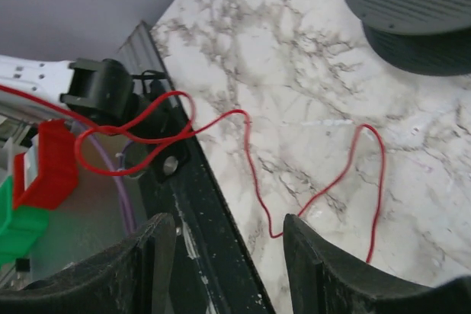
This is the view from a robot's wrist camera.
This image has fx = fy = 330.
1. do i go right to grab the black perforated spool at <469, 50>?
yes
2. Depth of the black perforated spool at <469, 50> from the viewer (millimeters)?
From where the picture was taken, the black perforated spool at <469, 50> is about 280 millimetres away.
